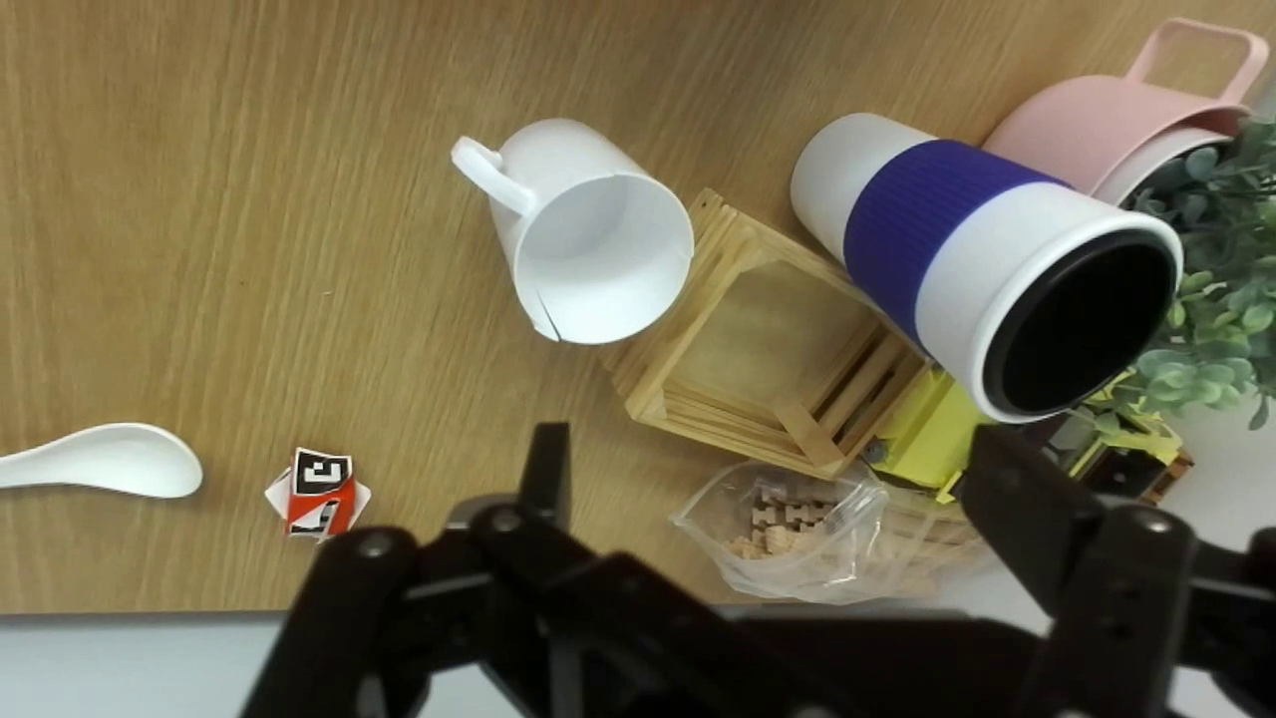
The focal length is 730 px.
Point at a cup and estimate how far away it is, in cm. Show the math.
Position in the image: (591, 220)
Endpoints: (538, 121), (638, 331)
Size in pixels = sqrt((638 - 538)^2 + (331 - 121)^2) = 233 px
True size: about 10.0 cm
Distance from the camera = focal length * true size / size in pixels = 730 * 10.0 / 233 = 31.3 cm
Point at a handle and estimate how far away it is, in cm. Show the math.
Position in the image: (476, 161)
Endpoints: (456, 143), (533, 206)
Size in pixels = sqrt((533 - 456)^2 + (206 - 143)^2) = 99 px
True size: about 3.5 cm
Distance from the camera = focal length * true size / size in pixels = 730 * 3.5 / 99 = 25.8 cm
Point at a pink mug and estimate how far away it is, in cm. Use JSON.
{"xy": [1088, 121], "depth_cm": 38.1}
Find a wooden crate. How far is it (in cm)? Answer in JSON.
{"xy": [773, 367], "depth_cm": 45.9}
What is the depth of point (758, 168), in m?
0.372
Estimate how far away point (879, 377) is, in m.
0.451
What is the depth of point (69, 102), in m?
0.260
